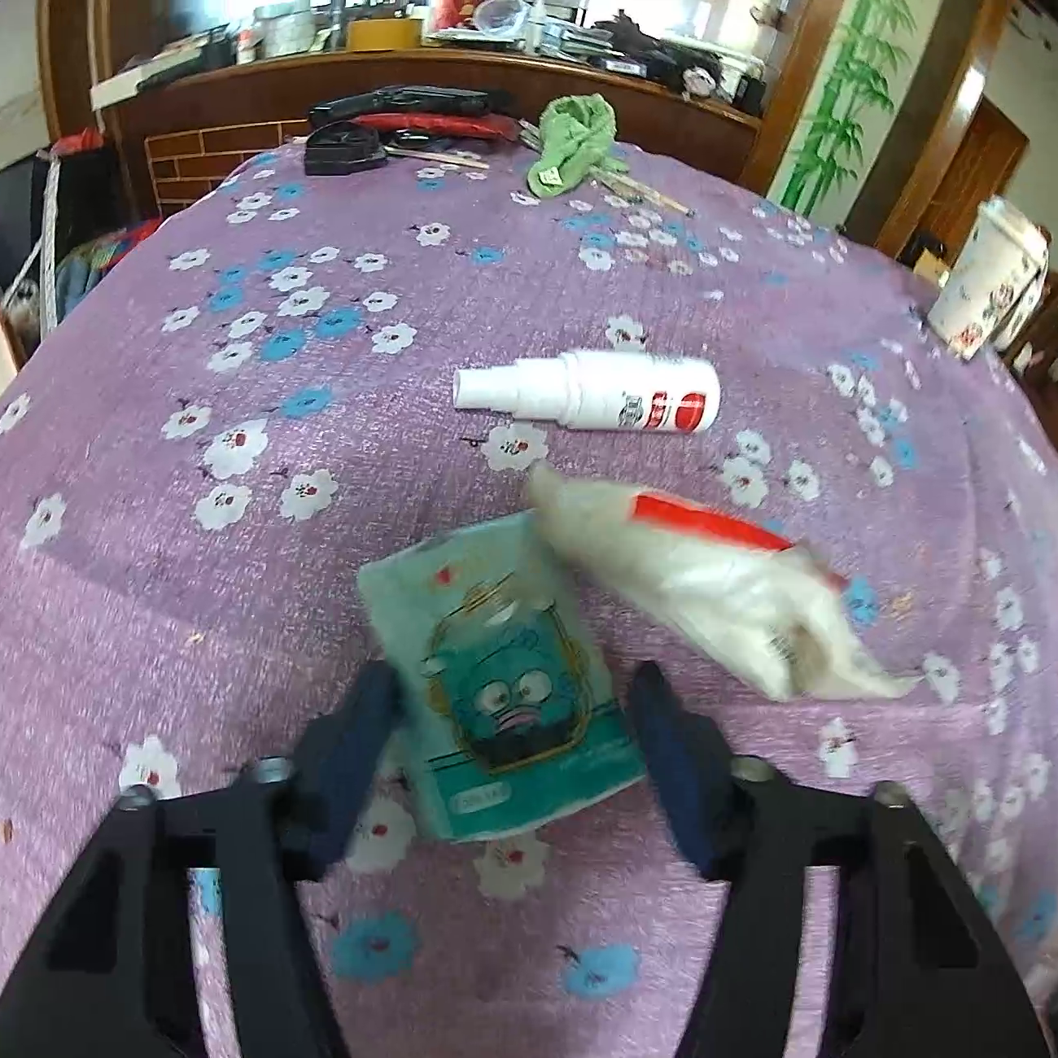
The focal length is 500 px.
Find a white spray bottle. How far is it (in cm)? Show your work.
Pixel: (589, 394)
Endpoints: (585, 431), (588, 351)
Span in pixels = √((588 - 585)² + (431 - 351)²) = 80 px
True span ≈ 2.9 cm
Depth = focal length · true span / span in pixels = 500 · 2.9 / 80 = 18.1 cm
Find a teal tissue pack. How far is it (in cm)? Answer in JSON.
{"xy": [491, 692], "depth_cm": 11.2}
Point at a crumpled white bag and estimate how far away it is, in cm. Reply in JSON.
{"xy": [711, 586], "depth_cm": 11.5}
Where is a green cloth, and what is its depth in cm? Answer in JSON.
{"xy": [572, 143], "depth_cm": 30.7}
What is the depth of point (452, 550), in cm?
13.1
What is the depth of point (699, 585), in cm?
11.5
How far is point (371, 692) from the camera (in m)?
0.10
